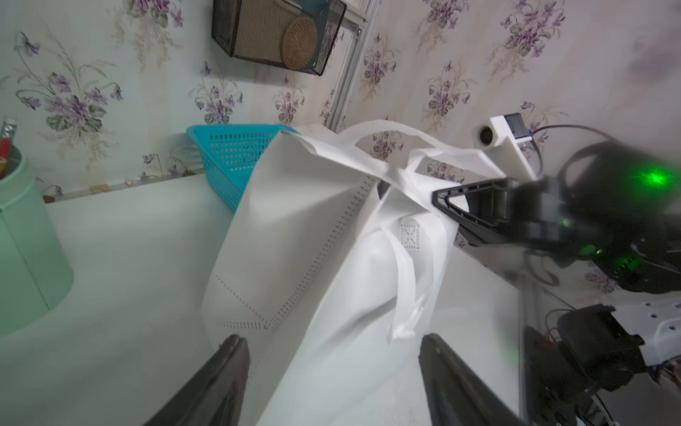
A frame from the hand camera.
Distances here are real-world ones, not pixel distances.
est. distance point (177, 343) to point (544, 154) ... 828 mm
more distant: point (611, 341) or point (140, 359) ... point (611, 341)
depth gap point (544, 154) vs point (254, 54) ... 158 mm
depth of point (171, 129) ... 486 mm
